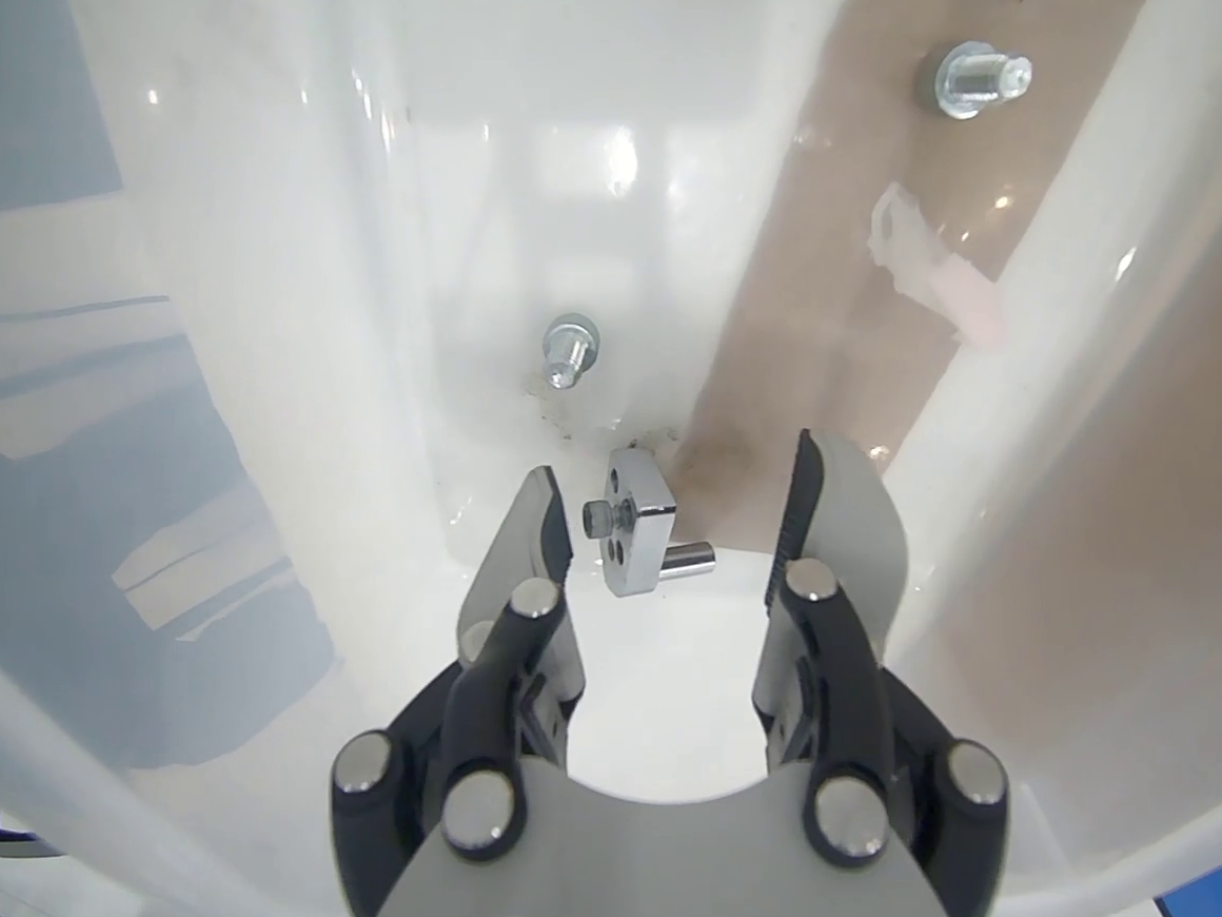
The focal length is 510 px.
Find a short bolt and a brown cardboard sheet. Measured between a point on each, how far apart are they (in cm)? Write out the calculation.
Short bolt: pixel (569, 349), depth: about 12.1 cm
Brown cardboard sheet: pixel (843, 253), depth: about 11.6 cm
Difference in the image plane: about 6.7 cm
Depth difference = 12.1 - 11.6 = 0.5 cm
Total distance = sqrt(difference in the image plane^2 + depth difference^2) = sqrt(6.7^2 + 0.5^2) = 6.7 cm
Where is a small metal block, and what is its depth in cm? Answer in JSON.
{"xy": [634, 538], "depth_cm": 12.7}
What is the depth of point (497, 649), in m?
0.077
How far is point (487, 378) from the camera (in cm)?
12.6
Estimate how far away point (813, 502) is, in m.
0.101
